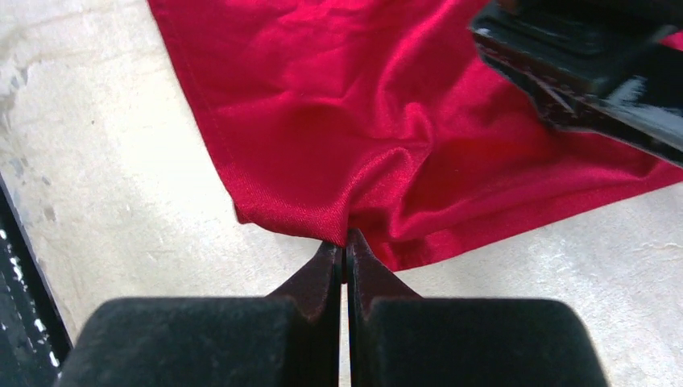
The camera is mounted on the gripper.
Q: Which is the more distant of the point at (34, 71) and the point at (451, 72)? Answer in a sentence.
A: Ranking the point at (34, 71) and the point at (451, 72) by depth, the farther comes out as the point at (34, 71).
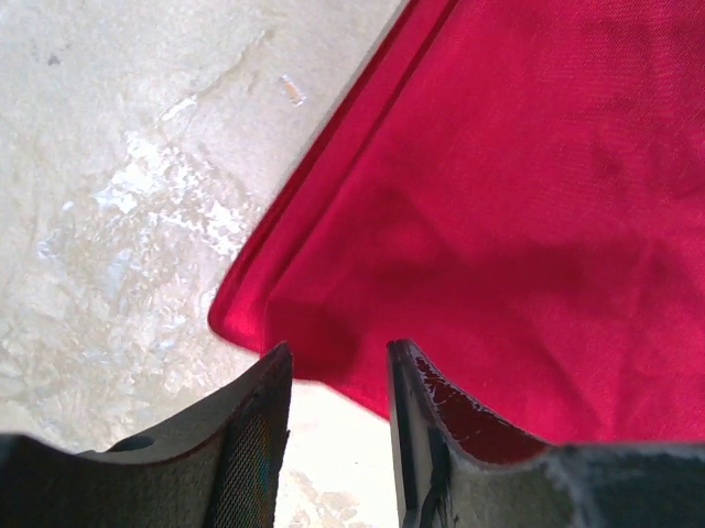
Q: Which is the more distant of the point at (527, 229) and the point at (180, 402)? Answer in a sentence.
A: Ranking the point at (527, 229) and the point at (180, 402) by depth, the farther comes out as the point at (180, 402).
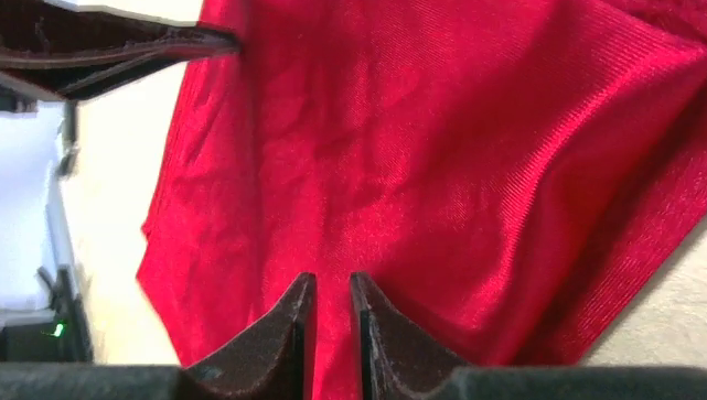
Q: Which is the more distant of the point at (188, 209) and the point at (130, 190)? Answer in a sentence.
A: Ranking the point at (188, 209) and the point at (130, 190) by depth, the farther comes out as the point at (130, 190).
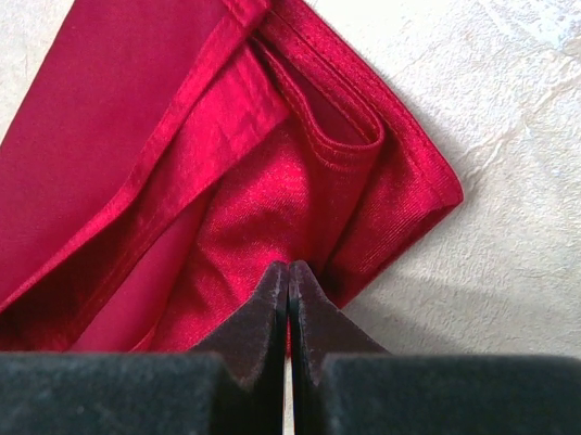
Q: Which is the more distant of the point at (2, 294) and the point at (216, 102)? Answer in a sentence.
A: Ranking the point at (2, 294) and the point at (216, 102) by depth, the farther comes out as the point at (2, 294).
